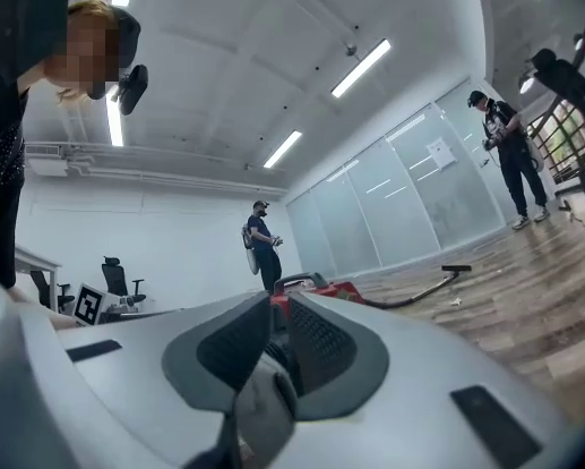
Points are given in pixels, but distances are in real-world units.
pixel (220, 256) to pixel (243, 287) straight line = 0.94 m.
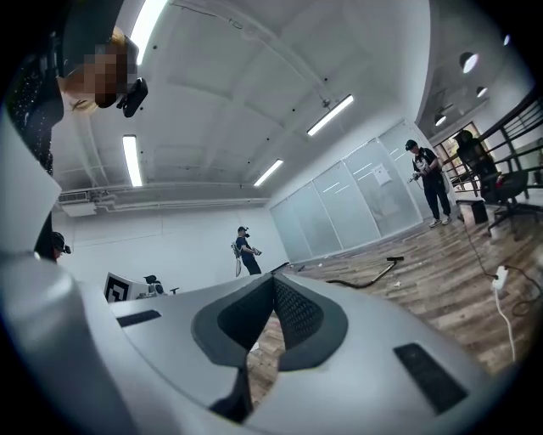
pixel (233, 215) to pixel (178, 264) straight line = 2.45 m.
